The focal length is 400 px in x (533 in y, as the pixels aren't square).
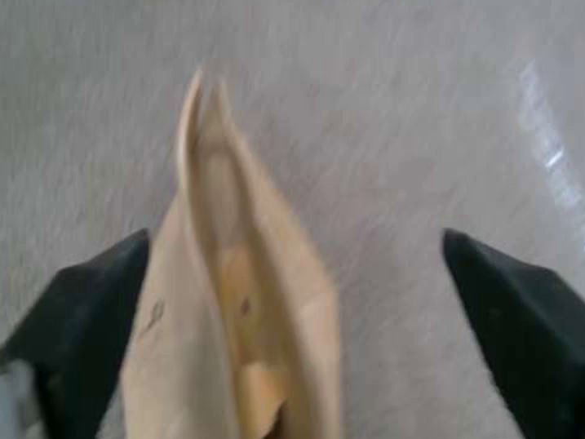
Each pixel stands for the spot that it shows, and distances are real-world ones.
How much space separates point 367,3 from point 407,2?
0.027m

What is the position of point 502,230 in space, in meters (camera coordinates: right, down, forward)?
(0.123, 0.005, 0.244)

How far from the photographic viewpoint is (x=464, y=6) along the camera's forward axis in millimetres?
284

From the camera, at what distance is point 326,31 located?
10.40 inches

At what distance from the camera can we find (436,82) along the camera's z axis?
0.265 m

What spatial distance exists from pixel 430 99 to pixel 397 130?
1.01 inches

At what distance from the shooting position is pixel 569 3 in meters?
0.321

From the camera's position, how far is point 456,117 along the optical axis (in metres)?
0.262

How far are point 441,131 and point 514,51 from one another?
76mm

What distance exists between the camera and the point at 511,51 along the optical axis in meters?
0.285

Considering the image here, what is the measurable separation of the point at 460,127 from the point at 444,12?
0.063 m

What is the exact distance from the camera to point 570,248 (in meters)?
0.250

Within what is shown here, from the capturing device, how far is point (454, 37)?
27.5 centimetres

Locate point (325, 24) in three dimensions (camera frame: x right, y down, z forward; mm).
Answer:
(21, -94, 265)

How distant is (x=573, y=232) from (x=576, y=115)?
2.73 inches

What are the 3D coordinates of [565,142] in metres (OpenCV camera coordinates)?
(0.177, -0.037, 0.274)

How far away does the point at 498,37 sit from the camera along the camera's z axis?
28.6 centimetres
